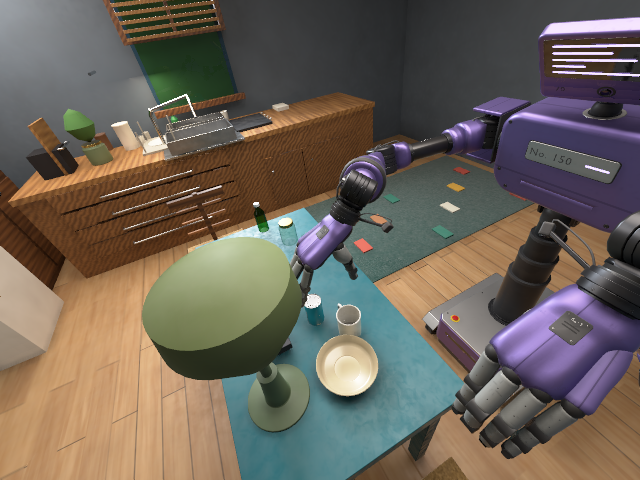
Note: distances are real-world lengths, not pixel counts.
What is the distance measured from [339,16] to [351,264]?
3.67 m

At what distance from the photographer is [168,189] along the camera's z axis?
2534 millimetres

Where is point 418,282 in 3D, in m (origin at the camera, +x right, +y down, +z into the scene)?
(0.768, 0.331, 2.120)

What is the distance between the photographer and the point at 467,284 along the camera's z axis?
2048 millimetres

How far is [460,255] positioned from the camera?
7.496 ft

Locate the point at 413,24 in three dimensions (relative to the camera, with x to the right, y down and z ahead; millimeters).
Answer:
(1230, -2834, 3575)

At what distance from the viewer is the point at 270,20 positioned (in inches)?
117.60

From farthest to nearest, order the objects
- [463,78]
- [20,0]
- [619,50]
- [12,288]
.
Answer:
[463,78]
[20,0]
[12,288]
[619,50]

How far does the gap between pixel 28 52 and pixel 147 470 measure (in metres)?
3.39

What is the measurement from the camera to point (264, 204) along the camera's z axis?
10.140ft

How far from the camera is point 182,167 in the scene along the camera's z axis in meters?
2.49

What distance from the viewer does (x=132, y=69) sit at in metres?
2.70

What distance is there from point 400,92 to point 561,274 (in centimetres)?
337.0

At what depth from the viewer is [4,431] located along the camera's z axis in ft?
5.37

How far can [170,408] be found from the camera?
1.62 metres

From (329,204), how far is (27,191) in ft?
8.66

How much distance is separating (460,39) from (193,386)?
13.911ft

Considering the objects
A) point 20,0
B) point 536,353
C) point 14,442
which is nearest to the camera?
point 536,353

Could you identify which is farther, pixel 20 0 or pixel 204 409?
pixel 20 0

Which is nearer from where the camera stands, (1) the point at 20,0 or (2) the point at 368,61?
(1) the point at 20,0

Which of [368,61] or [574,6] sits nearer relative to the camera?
[574,6]

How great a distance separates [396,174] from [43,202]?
3498mm

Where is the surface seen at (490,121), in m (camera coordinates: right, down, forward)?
(0.705, -0.490, 1.125)
